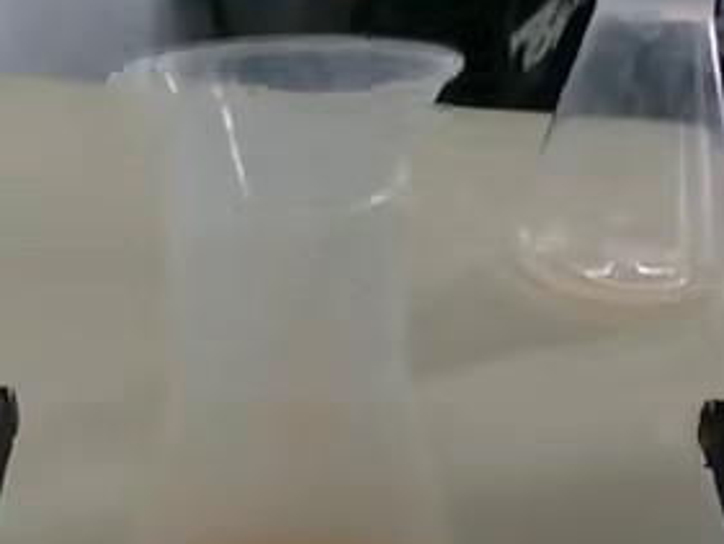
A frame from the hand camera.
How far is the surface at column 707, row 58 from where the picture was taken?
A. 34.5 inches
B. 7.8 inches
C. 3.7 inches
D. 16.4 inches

D

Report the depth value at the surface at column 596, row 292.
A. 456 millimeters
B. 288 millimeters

A

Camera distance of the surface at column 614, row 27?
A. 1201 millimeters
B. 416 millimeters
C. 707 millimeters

B

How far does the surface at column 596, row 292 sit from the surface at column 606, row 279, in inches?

0.3 inches

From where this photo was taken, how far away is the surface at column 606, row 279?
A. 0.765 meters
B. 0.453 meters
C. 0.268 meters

B

